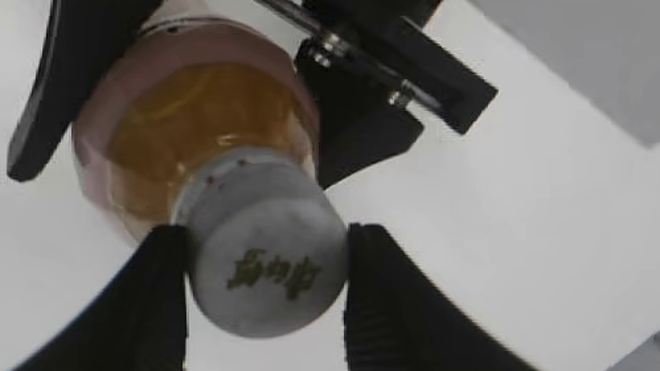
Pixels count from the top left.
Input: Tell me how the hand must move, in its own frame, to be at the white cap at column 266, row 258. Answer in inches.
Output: 0.0 in left / 0.3 in up / 0.3 in back
